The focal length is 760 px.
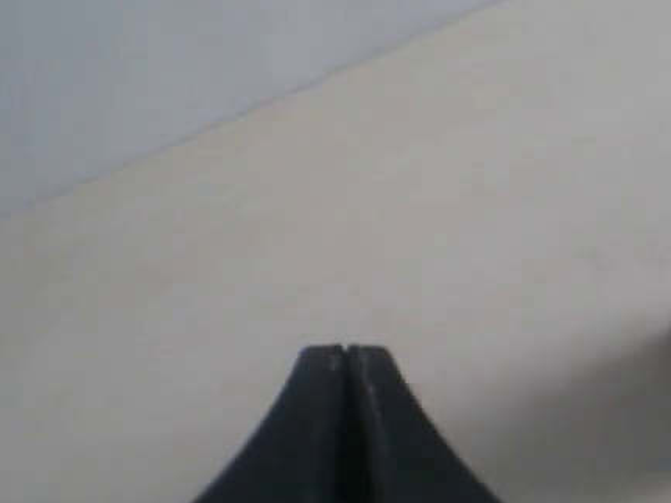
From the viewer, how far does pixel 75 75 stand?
0.601 meters

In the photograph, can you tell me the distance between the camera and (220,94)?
661mm

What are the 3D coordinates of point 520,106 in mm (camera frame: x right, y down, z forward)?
(144, -113, 589)

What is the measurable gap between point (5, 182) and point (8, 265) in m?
0.071

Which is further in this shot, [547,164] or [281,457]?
[547,164]

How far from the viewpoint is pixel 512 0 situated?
664mm

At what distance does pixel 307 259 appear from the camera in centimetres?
56.5

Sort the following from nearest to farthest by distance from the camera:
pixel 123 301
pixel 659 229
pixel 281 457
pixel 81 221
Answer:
pixel 281 457 < pixel 659 229 < pixel 123 301 < pixel 81 221

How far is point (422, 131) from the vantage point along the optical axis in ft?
1.984

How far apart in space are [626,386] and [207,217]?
0.338 meters

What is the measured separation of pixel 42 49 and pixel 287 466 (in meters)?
0.565

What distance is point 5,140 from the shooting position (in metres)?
0.628

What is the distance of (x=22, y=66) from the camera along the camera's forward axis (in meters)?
0.580

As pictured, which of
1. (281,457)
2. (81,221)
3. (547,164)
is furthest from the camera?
(81,221)

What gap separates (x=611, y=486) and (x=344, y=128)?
0.342 metres

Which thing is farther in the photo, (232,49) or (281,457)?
(232,49)

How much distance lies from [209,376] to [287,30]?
0.955 ft

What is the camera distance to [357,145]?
61.7cm

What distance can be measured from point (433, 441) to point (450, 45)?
605 mm

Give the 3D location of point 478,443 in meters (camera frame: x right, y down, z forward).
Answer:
(0.083, 0.110, 0.451)

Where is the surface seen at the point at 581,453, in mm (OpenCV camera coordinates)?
(135, 111, 431)

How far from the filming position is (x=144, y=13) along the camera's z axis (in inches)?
22.75

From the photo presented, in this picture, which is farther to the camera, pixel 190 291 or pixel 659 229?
pixel 190 291
